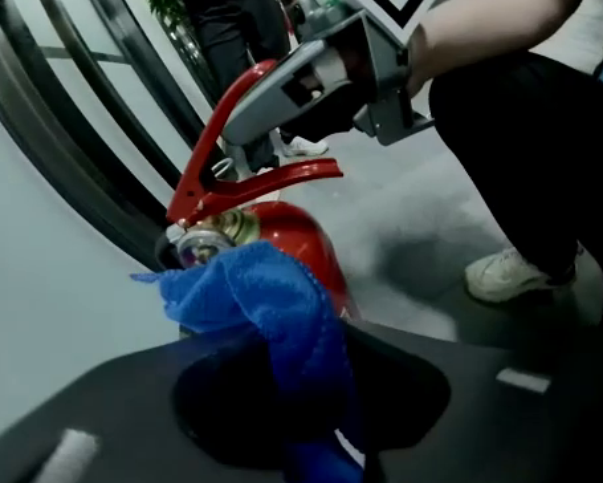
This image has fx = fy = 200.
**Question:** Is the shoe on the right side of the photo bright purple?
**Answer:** No, the shoe on the right side is off-white rather than bright purple.

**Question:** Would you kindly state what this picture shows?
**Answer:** The picture shows a close view of a gripper with a cloth in front of a fire extinguisher, while a person beside it holds a grey device near the extinguisher's handle.

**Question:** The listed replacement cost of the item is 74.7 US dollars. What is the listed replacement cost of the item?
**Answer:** The listed replacement cost is 74.7 US dollars.

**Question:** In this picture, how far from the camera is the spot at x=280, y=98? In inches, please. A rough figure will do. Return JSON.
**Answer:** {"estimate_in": 4}

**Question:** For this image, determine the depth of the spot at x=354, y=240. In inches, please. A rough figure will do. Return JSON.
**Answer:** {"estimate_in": 24}

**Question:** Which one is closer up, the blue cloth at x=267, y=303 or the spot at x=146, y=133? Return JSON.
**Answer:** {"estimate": "blue cloth at x=267, y=303"}

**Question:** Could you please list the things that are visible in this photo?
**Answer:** A fire extinguisher, a cloth, parts of two people, a handheld device, and a dark gripper are visible.

